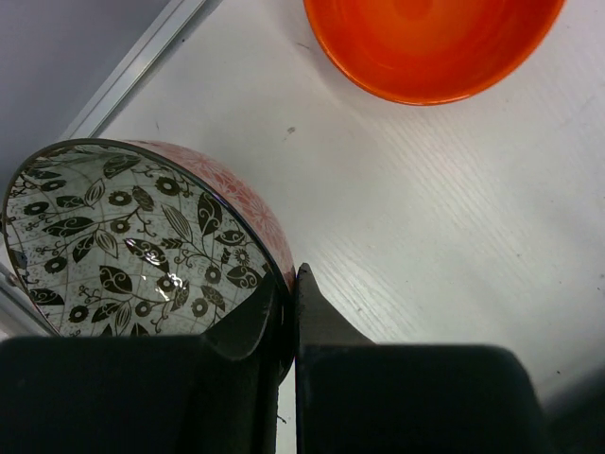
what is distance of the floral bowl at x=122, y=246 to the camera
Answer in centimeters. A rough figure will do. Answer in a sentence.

Relative to the camera, the floral bowl at x=122, y=246 sits at a depth of 16 centimeters.

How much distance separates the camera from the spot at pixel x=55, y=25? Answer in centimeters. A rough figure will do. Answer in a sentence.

The spot at pixel x=55, y=25 appears at a camera distance of 19 centimeters.

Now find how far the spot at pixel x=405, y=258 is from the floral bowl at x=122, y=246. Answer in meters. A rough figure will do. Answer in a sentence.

distance from the floral bowl at x=122, y=246 to the spot at pixel x=405, y=258 is roughly 0.17 meters

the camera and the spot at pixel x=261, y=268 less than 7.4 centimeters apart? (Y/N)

N

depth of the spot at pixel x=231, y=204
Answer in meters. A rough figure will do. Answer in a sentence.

The distance from the camera to the spot at pixel x=231, y=204 is 0.11 meters.

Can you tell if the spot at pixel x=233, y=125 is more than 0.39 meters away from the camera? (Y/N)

N

